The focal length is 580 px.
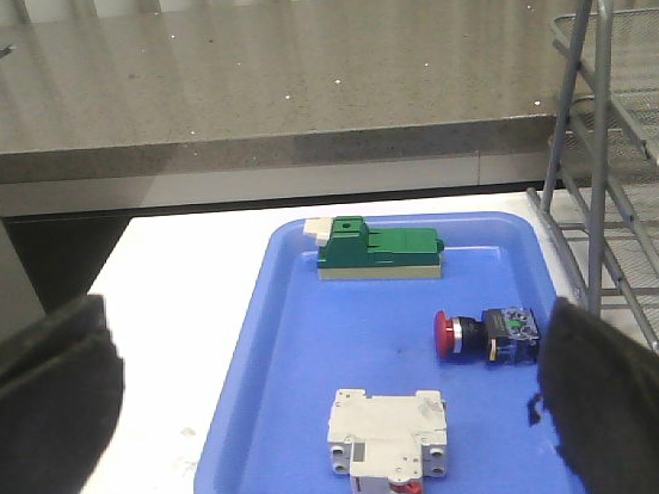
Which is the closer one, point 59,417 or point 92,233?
point 59,417

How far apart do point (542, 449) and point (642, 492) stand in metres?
0.358

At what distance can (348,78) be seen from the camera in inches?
30.22

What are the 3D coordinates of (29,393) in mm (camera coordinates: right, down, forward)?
(-37, 18, 75)

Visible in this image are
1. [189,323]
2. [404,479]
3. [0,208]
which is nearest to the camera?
[404,479]

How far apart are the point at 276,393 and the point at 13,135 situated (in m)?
0.494

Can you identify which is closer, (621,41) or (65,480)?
(65,480)

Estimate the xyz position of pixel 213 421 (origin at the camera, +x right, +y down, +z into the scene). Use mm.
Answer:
(-81, 121, 418)

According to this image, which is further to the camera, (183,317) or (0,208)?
(0,208)

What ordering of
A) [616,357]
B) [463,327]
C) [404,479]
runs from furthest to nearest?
1. [463,327]
2. [404,479]
3. [616,357]

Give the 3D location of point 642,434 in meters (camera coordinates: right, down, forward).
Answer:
(0.040, 0.024, 0.076)

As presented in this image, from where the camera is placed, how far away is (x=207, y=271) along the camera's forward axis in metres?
0.613

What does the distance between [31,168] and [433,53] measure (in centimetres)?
54.2

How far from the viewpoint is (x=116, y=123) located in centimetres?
71.8

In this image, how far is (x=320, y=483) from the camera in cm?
40.0

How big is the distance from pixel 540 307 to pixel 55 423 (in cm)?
45.3

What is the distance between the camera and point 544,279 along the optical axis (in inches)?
19.72

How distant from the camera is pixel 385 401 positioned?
0.405 m

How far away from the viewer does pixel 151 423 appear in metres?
0.463

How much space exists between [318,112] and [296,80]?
0.123m

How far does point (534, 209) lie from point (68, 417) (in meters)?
0.612

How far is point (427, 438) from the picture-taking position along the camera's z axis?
0.379 m

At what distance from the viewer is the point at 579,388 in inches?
3.50
